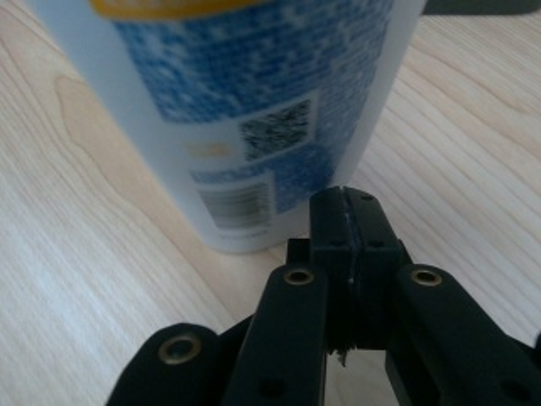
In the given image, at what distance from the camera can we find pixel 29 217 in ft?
0.447

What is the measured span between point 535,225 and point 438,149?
0.045 m

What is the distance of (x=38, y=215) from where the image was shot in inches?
5.36

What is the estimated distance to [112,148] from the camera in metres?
0.146

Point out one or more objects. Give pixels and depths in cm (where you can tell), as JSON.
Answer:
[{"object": "table", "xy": [540, 170], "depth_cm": 13.5}, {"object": "white bottle", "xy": [269, 102]}]

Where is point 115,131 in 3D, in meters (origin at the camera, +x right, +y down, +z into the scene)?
(-0.060, -0.028, 0.149)

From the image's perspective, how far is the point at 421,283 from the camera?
0.223 ft

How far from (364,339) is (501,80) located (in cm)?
13.8

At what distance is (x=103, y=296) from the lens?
0.124m

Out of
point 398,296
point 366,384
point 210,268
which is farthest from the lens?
point 210,268

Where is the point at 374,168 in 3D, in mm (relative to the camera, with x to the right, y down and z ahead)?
(40, -13, 138)

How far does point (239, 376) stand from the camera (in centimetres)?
5.1

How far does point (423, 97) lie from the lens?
15.0cm

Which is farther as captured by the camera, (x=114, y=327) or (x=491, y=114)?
(x=491, y=114)

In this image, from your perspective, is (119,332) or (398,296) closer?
(398,296)

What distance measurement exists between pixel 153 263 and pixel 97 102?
73 millimetres

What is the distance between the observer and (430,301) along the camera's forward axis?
2.45 inches

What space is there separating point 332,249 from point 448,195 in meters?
0.078
